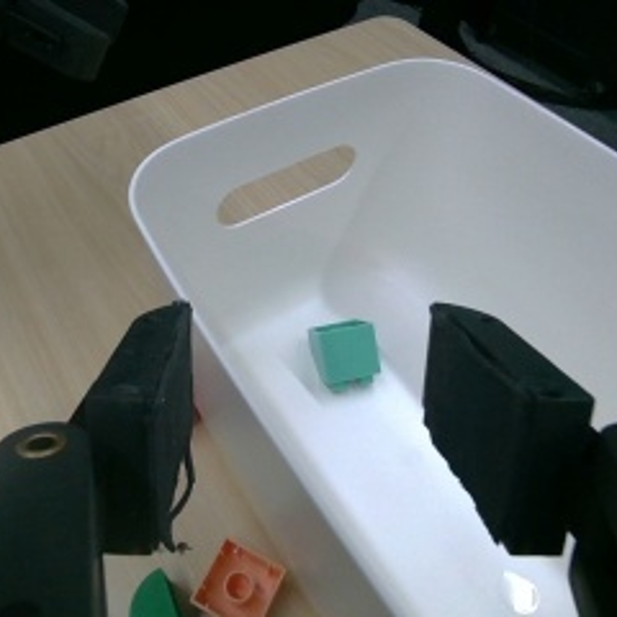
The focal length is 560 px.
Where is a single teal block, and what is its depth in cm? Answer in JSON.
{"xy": [345, 353], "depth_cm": 30.5}
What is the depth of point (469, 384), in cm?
8.5
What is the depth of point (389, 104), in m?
0.278
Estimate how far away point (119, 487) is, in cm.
7.3
